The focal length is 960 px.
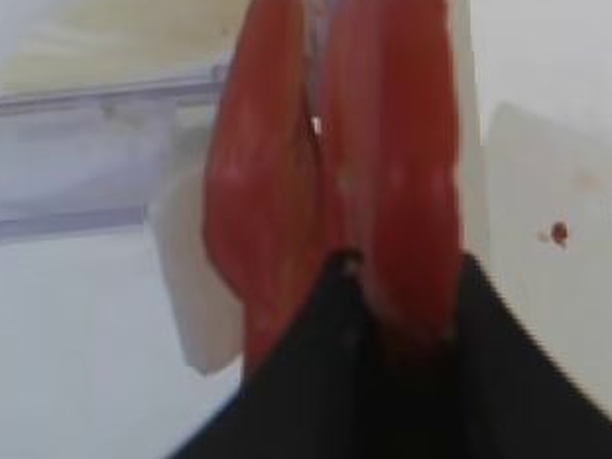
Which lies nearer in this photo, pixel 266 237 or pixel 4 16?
pixel 266 237

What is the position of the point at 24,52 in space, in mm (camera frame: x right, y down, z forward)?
(-61, -39, 213)

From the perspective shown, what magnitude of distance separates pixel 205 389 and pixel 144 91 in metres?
0.082

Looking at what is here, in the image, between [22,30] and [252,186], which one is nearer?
[252,186]

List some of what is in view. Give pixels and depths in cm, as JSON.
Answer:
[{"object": "red tomato slice", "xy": [392, 117], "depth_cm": 9.3}]

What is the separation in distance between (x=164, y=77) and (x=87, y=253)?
50mm

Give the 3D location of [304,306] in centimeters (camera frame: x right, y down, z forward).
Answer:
(0.0, 0.8, 10.3)

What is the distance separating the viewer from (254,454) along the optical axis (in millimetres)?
77

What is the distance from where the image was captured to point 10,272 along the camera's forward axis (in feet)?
0.794

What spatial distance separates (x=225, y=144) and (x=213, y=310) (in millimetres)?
31

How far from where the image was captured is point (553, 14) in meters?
0.197

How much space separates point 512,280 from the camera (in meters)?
0.231

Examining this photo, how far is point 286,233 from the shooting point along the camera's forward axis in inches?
6.65

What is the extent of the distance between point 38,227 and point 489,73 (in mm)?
111

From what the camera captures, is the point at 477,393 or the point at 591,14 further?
the point at 591,14

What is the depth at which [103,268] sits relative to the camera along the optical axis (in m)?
0.240

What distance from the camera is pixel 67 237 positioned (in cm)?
23.6

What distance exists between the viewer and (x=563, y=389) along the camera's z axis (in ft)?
0.278
